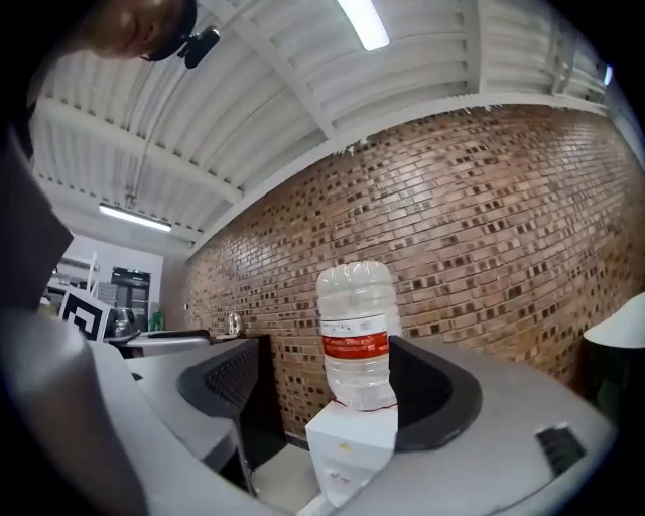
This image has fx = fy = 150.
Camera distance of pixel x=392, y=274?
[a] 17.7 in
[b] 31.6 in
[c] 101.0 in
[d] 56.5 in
[b]
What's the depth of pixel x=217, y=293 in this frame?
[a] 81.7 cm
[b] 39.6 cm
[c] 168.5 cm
[c]
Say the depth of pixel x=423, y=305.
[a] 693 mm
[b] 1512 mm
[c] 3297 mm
[a]
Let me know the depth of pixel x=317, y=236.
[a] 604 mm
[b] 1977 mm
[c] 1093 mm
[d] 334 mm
[c]
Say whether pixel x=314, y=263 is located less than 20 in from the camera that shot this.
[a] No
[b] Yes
[a]
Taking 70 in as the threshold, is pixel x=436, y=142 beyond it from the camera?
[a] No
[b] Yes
[a]
